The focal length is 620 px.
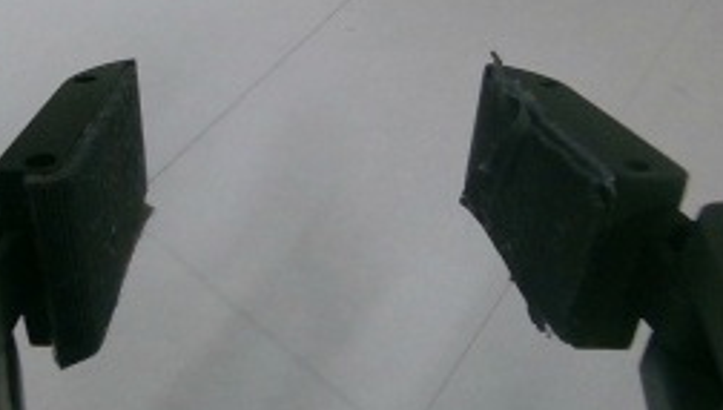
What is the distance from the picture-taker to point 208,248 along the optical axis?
161mm

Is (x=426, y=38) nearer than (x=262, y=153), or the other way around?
(x=262, y=153)

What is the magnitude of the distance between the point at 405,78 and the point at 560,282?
4.60 inches

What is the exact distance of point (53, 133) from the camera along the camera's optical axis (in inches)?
3.18

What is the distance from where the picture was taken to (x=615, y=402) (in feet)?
0.53

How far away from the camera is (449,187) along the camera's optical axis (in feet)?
0.59

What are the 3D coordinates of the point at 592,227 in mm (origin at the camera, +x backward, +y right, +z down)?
(-86, 29, 3)

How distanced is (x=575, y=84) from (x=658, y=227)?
0.430 feet

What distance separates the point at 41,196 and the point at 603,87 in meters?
0.18

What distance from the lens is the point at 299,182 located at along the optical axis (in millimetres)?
175

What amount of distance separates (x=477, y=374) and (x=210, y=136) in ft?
0.31

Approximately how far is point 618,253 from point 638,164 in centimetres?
1.2

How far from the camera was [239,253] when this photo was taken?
0.531ft

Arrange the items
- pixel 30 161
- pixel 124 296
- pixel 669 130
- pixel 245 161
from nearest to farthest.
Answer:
1. pixel 30 161
2. pixel 124 296
3. pixel 245 161
4. pixel 669 130

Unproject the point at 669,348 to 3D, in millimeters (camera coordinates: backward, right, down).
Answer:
(-83, 37, 17)

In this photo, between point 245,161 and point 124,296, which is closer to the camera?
point 124,296

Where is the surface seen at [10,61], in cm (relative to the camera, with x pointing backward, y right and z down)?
(-17.7, -10.9, -4.4)

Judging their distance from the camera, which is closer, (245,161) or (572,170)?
(572,170)

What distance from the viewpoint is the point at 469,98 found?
19.7 centimetres

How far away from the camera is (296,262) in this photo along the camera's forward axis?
164 mm

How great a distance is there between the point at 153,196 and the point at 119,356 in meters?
0.04

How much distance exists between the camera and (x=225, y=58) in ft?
0.62

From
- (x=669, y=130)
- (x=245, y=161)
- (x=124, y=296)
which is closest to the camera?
(x=124, y=296)
